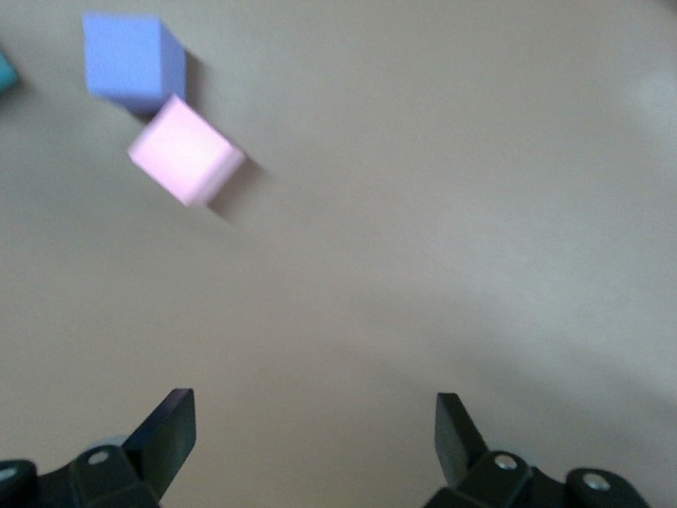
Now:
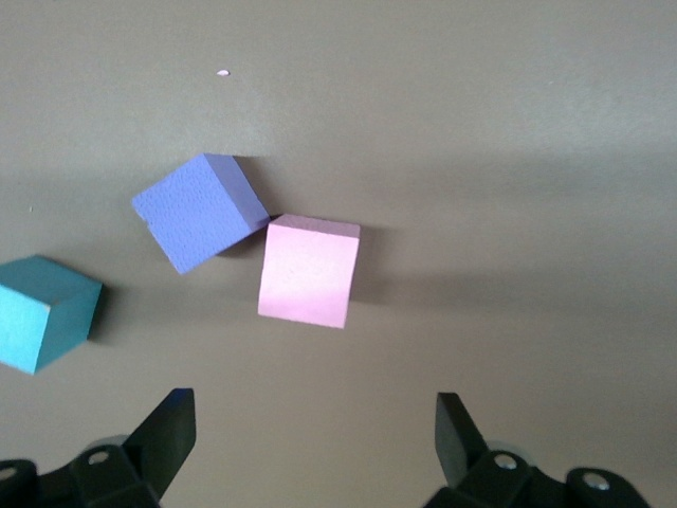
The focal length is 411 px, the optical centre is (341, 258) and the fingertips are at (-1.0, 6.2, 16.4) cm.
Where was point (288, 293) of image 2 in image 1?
[156, 150]
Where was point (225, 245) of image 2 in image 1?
[136, 94]
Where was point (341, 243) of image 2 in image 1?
[216, 141]
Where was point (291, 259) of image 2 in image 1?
[174, 129]
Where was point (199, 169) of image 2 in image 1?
[149, 28]
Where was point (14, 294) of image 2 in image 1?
out of view
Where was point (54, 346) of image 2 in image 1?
out of view
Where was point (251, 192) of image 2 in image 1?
[181, 80]
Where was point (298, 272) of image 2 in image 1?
[174, 141]
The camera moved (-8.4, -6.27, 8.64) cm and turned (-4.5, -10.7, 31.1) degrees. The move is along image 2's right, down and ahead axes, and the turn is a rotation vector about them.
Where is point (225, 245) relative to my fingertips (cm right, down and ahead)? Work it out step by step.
Match in image 1: (136, 94)
Lens distortion: small
Corrected for the turn = (136, 94) rotated by (4.5, 10.7, -31.1) degrees = (160, 176)
Parallax in y = 176 - 245 = -69 px
Pixels from centre = 176 - 258 = -82 px
Depth = (focal length * move down - pixels from centre * move ahead) / parallax = (411 * (-6.27) - (-82) * 8.64) / (-69) = (-2576.97 - (-708.48)) / (-69) = -1868.49 / (-69) = 27.1 cm
Right of the camera = (x - centre x) * depth / focal length = (225 - 341) * 27.1 / 411 = -7.6 cm
Down from the camera = (y - centre y) * depth / focal length = (245 - 258) * 27.1 / 411 = -0.9 cm
Offset = (right, down, depth) - fingertips = (-7.6, -0.9, 27.1) - (-1.0, 6.2, 16.4) = (-6.6, -7.1, 10.7) cm
Between the fingers? no
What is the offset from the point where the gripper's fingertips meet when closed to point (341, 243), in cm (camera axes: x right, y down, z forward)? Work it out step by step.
Match in image 1: (216, 141)
Lens distortion: small
Corrected for the turn = (216, 141) rotated by (4.5, 10.7, -31.1) degrees = (242, 173)
Parallax in x = 242 - 341 = -99 px
Pixels from centre = 242 - 341 = -99 px
Depth = (focal length * move right - pixels from centre * move ahead) / parallax = (411 * (-8.4) - (-99) * 8.64) / (-99) = (-3452.4 - (-855.36)) / (-99) = -2597.04 / (-99) = 26.2 cm
Right of the camera = (x - centre x) * depth / focal length = (341 - 341) * 26.2 / 411 = 0.0 cm
Down from the camera = (y - centre y) * depth / focal length = (243 - 258) * 26.2 / 411 = -1.0 cm
Offset = (right, down, depth) - fingertips = (0.0, -1.0, 26.2) - (-1.0, 6.2, 16.4) = (1.0, -7.2, 9.8) cm
Between the fingers? no
